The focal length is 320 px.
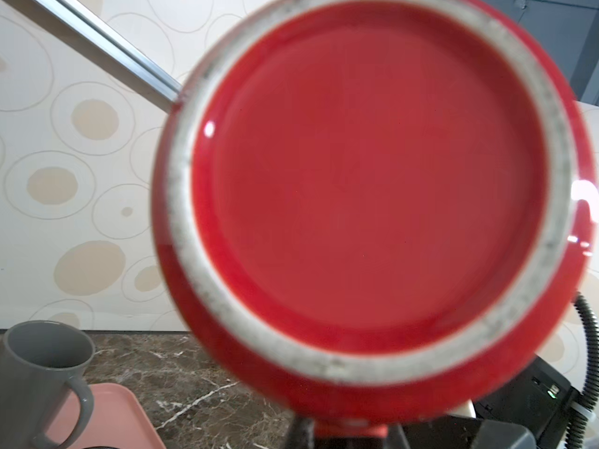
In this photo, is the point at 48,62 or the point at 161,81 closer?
the point at 48,62

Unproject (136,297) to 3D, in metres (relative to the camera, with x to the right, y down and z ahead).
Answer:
(-0.328, 0.141, 0.703)

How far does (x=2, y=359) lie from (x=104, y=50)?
353 millimetres

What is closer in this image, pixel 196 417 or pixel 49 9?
pixel 49 9

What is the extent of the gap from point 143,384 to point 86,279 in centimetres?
20.3

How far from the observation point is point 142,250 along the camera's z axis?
2.187ft

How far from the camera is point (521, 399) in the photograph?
0.202 m

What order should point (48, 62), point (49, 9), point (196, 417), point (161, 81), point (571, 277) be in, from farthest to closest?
point (196, 417) → point (161, 81) → point (48, 62) → point (49, 9) → point (571, 277)

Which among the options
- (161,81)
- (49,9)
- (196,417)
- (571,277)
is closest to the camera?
(571,277)

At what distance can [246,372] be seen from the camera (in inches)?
2.51

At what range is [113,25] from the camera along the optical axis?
1.551 ft

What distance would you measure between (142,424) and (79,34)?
49.7cm

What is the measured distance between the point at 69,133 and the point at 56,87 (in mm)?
60

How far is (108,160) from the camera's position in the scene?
21.87 inches

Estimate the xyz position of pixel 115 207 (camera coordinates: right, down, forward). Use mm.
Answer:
(-313, -27, 598)

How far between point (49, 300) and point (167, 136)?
0.663 metres

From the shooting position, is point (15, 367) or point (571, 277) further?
point (15, 367)

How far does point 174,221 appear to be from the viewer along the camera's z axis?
0.069 m

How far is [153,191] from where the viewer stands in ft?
0.239

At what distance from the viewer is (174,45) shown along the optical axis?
531 millimetres

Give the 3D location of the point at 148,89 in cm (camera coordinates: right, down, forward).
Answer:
(-23.4, -20.1, 53.8)

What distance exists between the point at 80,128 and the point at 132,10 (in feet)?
0.577

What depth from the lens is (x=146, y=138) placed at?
22.64 inches
